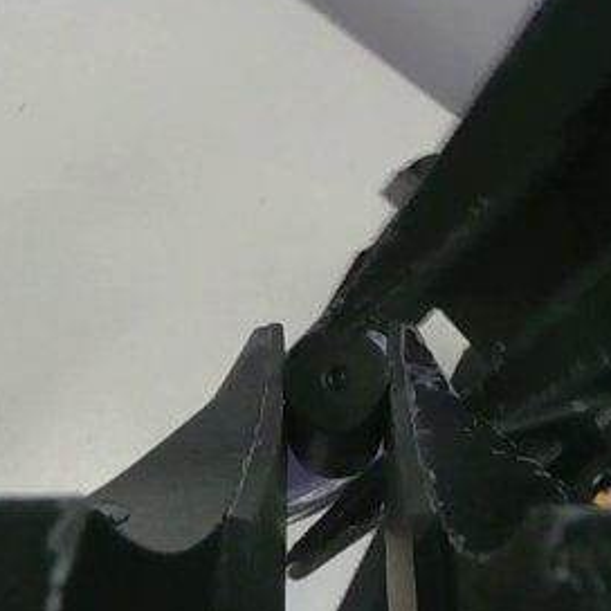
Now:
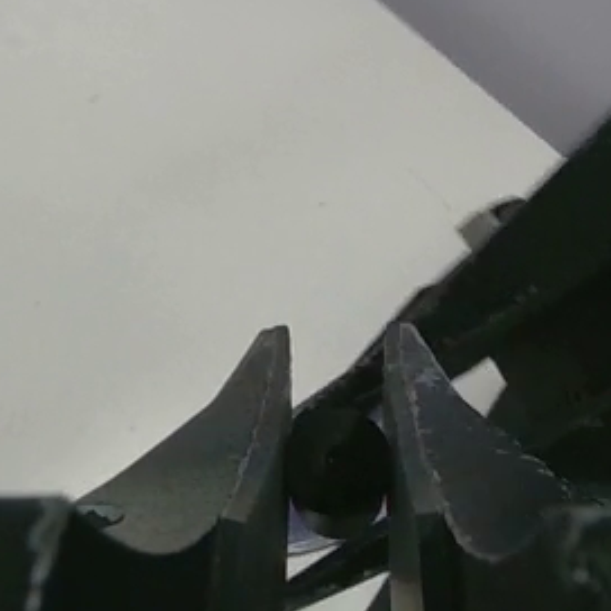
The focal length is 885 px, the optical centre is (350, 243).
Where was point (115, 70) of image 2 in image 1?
[50, 74]
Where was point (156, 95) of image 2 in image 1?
[94, 97]
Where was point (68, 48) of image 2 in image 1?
[0, 53]
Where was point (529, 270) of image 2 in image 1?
moved
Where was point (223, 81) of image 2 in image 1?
[161, 81]
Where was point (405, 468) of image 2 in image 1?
on the gripper
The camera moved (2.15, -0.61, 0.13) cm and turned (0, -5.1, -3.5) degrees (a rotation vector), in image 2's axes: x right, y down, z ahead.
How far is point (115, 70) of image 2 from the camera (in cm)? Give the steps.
Same point in image 1: (50, 74)
Lens distortion: small
Without the rotation = (50, 74) rotated by (0, 5.1, 3.5) degrees = (146, 63)
Parallax in x = 146 − 115 = 31 px
Pixels from centre = 146 − 350 = -204 px
Depth = (focal length × move right − pixels from centre × move ahead) ÷ parallax = (885 × 2.15 − (-204) × 0.13) ÷ 31 = (1902.75 − (-26.52)) ÷ 31 = 1929.27 ÷ 31 = 62.2 cm
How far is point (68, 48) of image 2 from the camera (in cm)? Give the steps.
Same point in image 1: (0, 53)
Lens distortion: small
Without the rotation = (0, 53) rotated by (0, 5.1, 3.5) degrees = (100, 41)
Parallax in x = 100 − 68 = 32 px
Pixels from centre = 100 − 350 = -250 px
Depth = (focal length × move right − pixels from centre × move ahead) ÷ parallax = (885 × 2.15 − (-250) × 0.13) ÷ 32 = (1902.75 − (-32.5)) ÷ 32 = 1935.25 ÷ 32 = 60.5 cm
